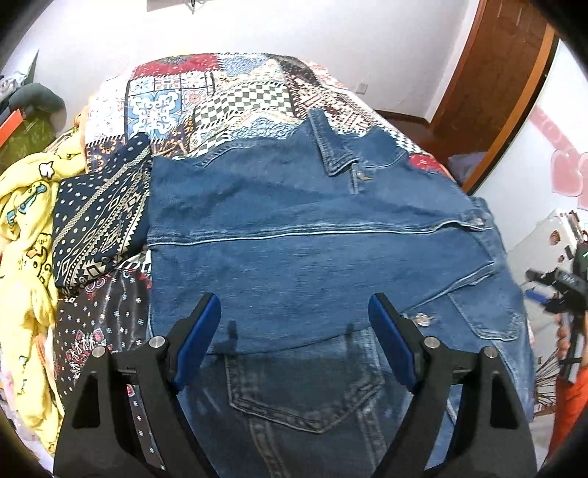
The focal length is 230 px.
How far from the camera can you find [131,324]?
173mm

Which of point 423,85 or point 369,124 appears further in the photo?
point 423,85

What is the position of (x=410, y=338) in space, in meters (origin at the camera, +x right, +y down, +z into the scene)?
(0.044, 0.039, 0.072)

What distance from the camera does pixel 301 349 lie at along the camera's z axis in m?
0.153

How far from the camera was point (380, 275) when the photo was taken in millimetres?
201

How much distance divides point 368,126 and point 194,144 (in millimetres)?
379

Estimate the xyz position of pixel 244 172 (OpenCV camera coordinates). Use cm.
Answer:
(-5.8, -7.3, 24.6)

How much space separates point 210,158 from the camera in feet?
0.797

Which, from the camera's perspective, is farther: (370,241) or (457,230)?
(457,230)

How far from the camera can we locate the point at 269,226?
220 mm

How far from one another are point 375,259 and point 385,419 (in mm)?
147

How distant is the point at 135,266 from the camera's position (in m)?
0.213

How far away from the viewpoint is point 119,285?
0.627 ft

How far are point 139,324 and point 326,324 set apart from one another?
0.599ft

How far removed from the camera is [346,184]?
0.916ft

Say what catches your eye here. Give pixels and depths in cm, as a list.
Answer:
- patchwork-covered bed [205,99]: 38.0 cm
- blue denim jacket [316,235]: 22.1 cm

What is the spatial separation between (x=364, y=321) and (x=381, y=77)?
1.827 meters

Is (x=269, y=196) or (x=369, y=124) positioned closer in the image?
(x=269, y=196)
